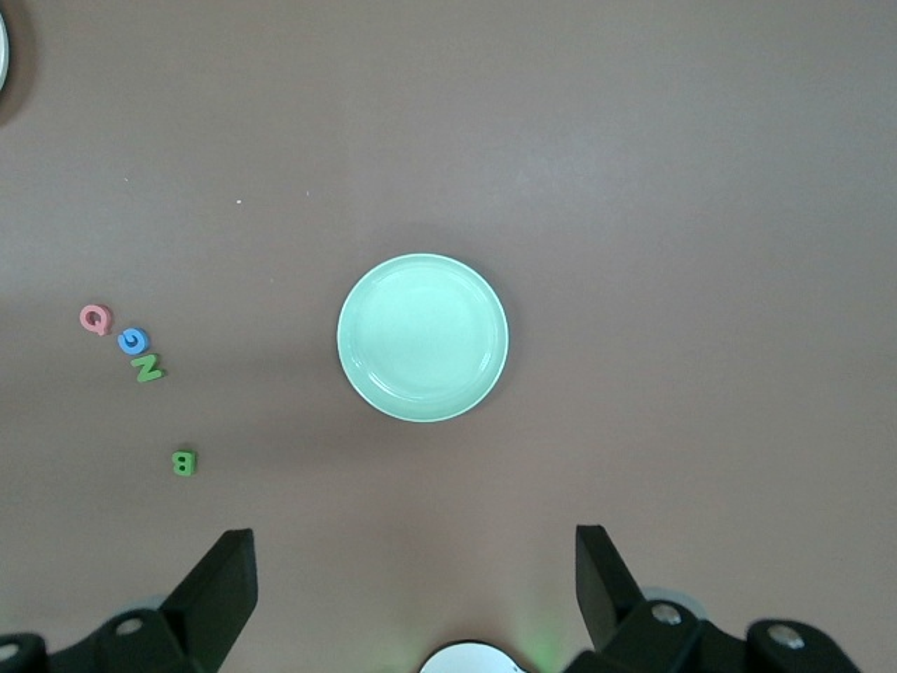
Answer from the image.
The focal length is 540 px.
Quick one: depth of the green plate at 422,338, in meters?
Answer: 0.651 meters
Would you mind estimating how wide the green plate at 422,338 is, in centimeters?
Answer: 20.1 centimeters
